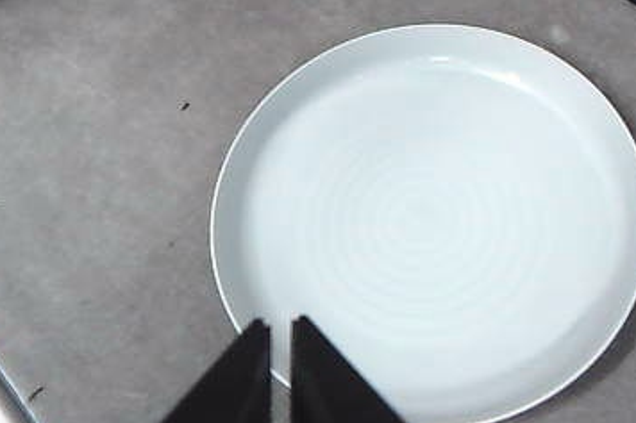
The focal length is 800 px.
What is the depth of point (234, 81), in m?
0.42
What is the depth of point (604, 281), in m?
0.32
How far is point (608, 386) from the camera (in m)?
0.31
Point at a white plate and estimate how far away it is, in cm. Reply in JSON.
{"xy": [431, 193], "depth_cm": 36.1}
